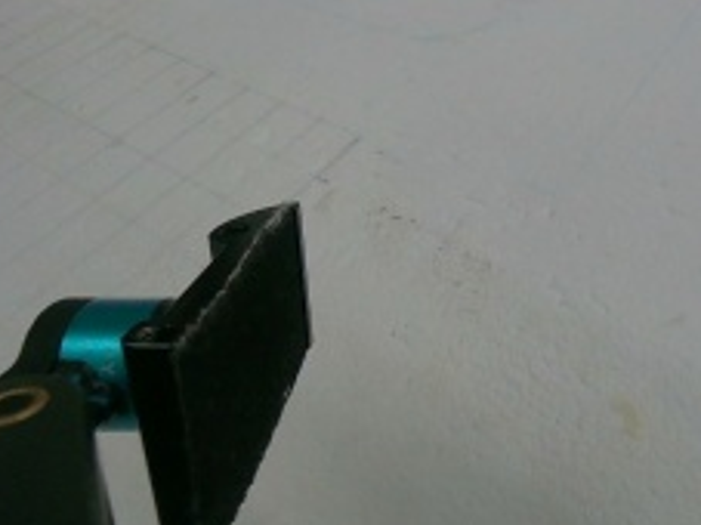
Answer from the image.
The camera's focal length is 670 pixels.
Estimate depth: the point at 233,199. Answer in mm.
235 mm
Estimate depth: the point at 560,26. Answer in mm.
270 mm
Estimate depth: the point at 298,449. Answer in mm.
174 mm
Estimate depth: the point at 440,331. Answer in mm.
188 mm
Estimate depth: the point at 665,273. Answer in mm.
186 mm
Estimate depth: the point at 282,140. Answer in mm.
251 mm
